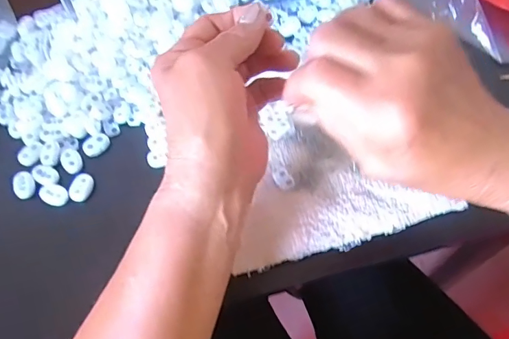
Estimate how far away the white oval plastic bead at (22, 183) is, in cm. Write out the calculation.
Endpoints: (24, 171), (24, 199)
Actual size ≈ 2.3 cm
Size in pixels = 199 - 171 = 28 px
Focal length ≈ 440 px
Depth = focal length · actual size / size in pixels = 440 · 2.3 / 28 = 36.1 cm
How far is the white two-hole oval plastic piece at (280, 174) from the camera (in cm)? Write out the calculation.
Endpoints: (270, 164), (289, 190)
Actual size ≈ 2.5 cm
Size in pixels = √((289 - 270)² + (190 - 164)²) = 32 px
Depth = focal length · actual size / size in pixels = 440 · 2.5 / 32 = 34.4 cm
